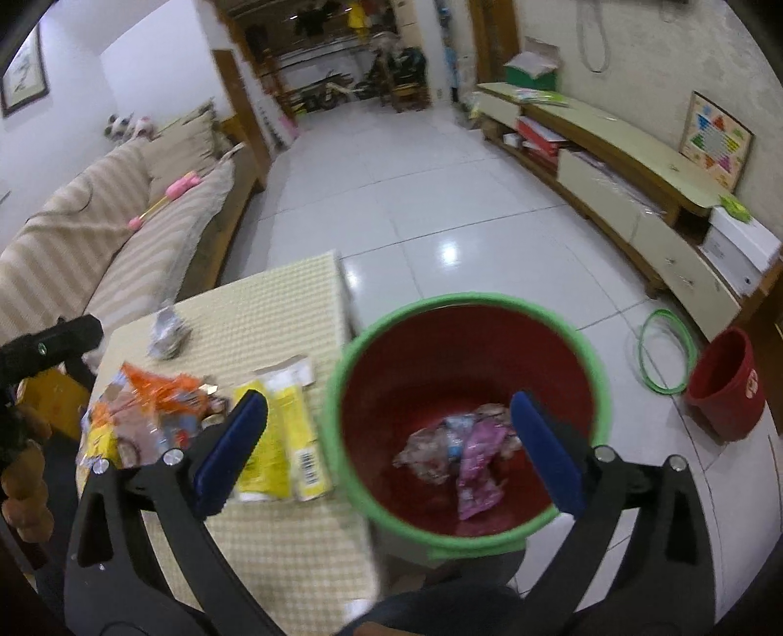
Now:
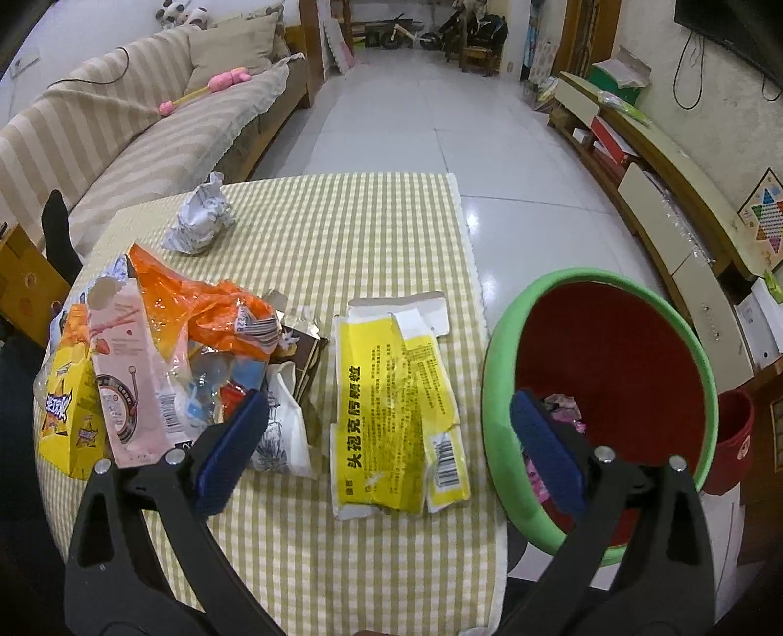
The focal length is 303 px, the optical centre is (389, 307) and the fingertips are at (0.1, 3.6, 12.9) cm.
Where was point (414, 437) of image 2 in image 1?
[282, 452]
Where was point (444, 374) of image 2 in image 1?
[304, 410]
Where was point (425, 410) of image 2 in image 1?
[290, 435]
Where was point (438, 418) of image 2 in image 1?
[298, 438]
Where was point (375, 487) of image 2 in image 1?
[261, 483]
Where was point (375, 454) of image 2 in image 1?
[262, 463]
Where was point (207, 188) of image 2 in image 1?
[165, 311]
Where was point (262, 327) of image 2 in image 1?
[189, 397]
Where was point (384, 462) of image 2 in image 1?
[266, 468]
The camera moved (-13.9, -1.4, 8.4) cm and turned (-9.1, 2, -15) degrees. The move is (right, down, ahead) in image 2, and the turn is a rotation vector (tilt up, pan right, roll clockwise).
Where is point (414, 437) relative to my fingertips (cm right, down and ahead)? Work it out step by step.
In image 1: (282, 452)
Lens distortion: too large to triangulate
Depth by eye ≈ 14.7 cm
Right of the camera ≈ 1.3 cm
Down from the camera ≈ 6.8 cm
From the fingertips = (right, down, depth) − fingertips = (1.3, 6.8, 14.7) − (0.1, 3.6, 12.9) = (1.2, 3.2, 1.8) cm
If I closed now, would that point be between the fingertips? no
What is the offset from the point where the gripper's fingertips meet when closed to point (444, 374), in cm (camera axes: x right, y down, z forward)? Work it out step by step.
In image 1: (304, 410)
Lens distortion: too large to triangulate
Depth by eye ≈ 18.5 cm
Right of the camera ≈ 3.4 cm
Down from the camera ≈ 4.3 cm
From the fingertips = (right, down, depth) − fingertips = (3.4, 4.3, 18.5) − (0.1, 3.6, 12.9) = (3.3, 0.7, 5.6) cm
If I closed now, would that point be between the fingertips? no
